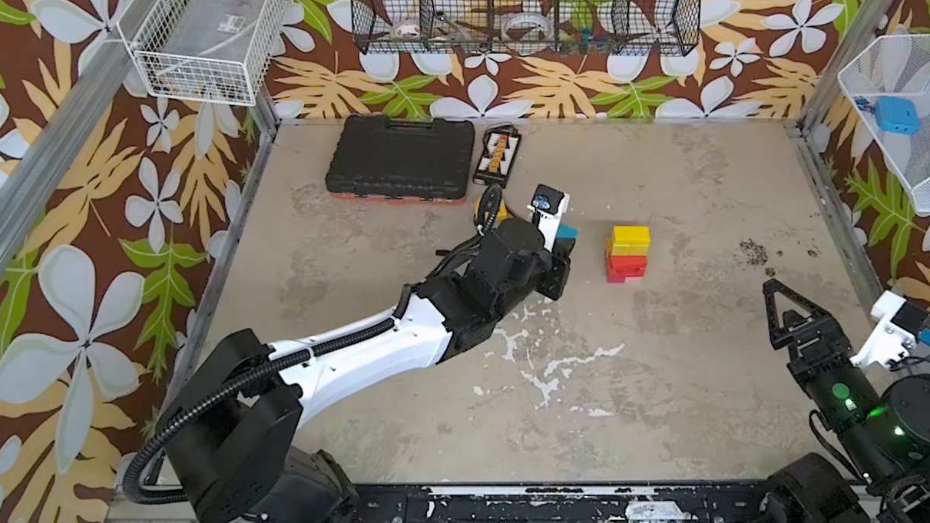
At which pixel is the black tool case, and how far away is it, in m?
(384, 159), 1.105 m
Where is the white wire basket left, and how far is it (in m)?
(206, 25), 0.869 m
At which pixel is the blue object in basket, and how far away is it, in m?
(894, 113), 0.878 m
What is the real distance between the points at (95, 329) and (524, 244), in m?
0.582
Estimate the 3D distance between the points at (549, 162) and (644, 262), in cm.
31.5
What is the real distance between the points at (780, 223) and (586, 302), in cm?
41.5
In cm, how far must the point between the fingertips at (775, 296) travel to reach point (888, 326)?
11.6
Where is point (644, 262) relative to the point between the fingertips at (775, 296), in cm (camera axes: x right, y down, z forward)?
-8.7, 0.1, 28.6
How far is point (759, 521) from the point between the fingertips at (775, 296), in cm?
30.4
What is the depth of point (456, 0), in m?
1.010
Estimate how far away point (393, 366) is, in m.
0.538
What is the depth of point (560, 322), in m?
0.939
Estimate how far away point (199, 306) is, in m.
1.004
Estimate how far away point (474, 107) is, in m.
1.243
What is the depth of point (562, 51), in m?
0.952
